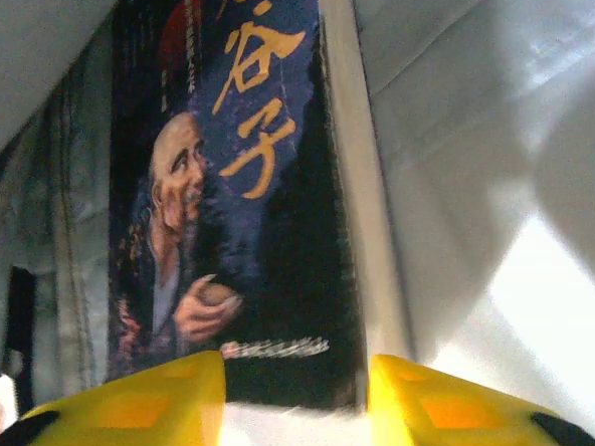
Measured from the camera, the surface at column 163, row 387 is seventy-three millimetres away.
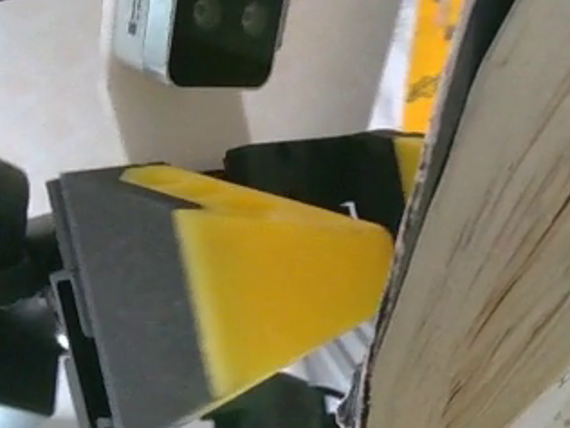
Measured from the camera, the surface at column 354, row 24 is seven hundred four millimetres away.
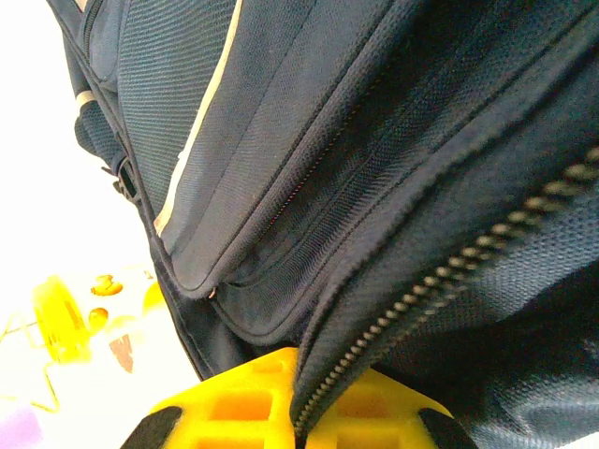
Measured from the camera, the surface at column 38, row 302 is three hundred forty-seven millimetres away.
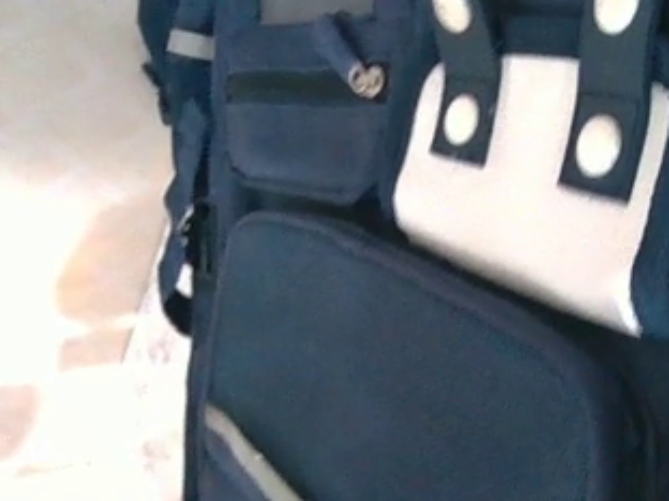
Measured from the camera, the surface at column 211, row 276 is four hundred ten millimetres away.
